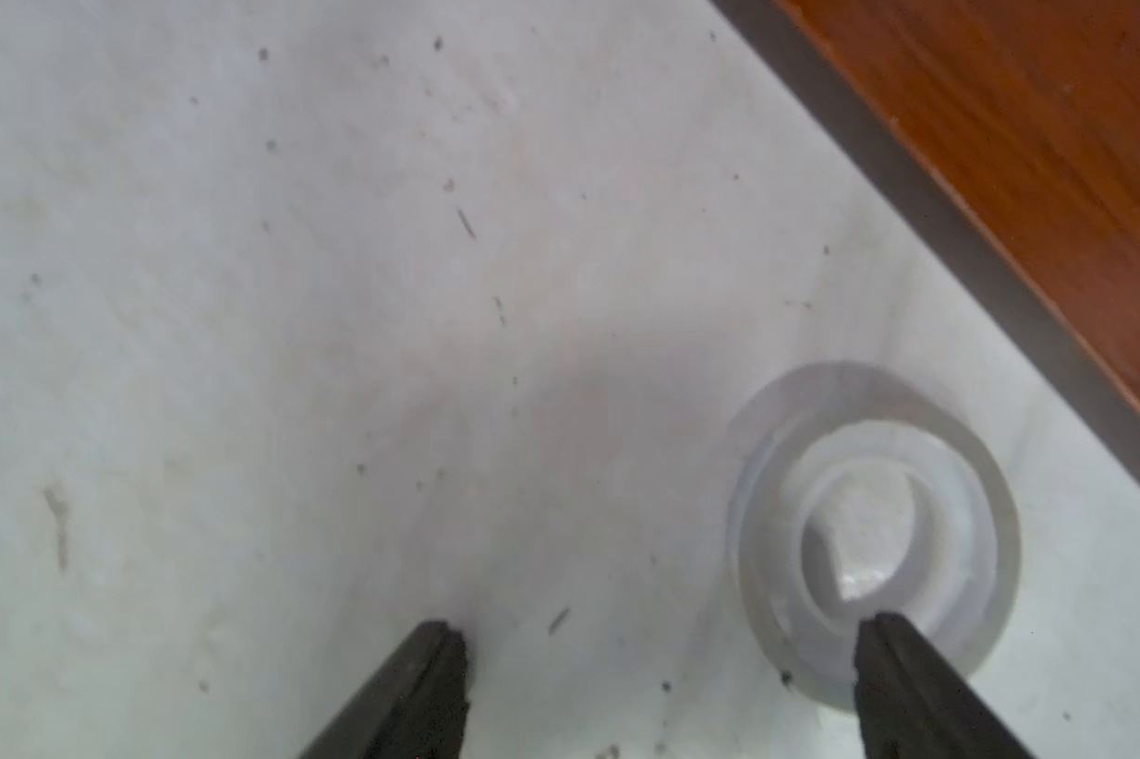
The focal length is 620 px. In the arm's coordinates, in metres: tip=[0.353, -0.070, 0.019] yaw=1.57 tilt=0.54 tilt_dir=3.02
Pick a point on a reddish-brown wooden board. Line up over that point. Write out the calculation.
Reddish-brown wooden board: at (1125, 43)
Where the gripper would land: (656, 630)
Gap right in the image ≈ 0.072 m
Gap up in the image ≈ 0.088 m
Image right, in the arm's axes = (cos(yaw), sin(yaw)) = (cos(1.57), sin(1.57)) = (0.001, 1.000)
Image up, in the arm's axes = (-sin(yaw), cos(yaw)) = (-1.000, 0.001)
Move = gap right · image right + gap up · image up = 0.072 · (0.001, 1.000) + 0.088 · (-1.000, 0.001) = (-0.088, 0.072) m
Goal = tip + move = (0.353, -0.070) + (-0.088, 0.072) = (0.265, 0.002) m
Distance to move = √((-0.088)² + 0.072²) = 0.114 m
Lined up to begin with (within 0.02 m)? 0.114 ≥ 0.02, so no
